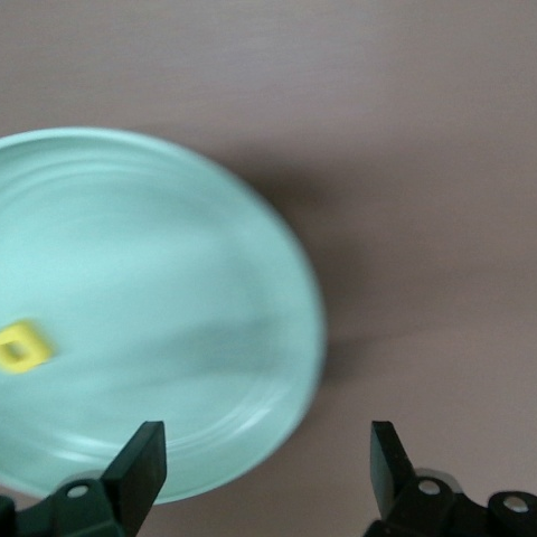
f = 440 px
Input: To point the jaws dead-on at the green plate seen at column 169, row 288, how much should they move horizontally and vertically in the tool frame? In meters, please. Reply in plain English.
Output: The in-plane displacement from the gripper axis to the green plate seen at column 169, row 288 amounts to 0.053 meters left and 0.050 meters up.
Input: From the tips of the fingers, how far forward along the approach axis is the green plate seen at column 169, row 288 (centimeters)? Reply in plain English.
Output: For the fingertips to be even with the green plate seen at column 169, row 288, the arm must advance 5.8 centimeters.
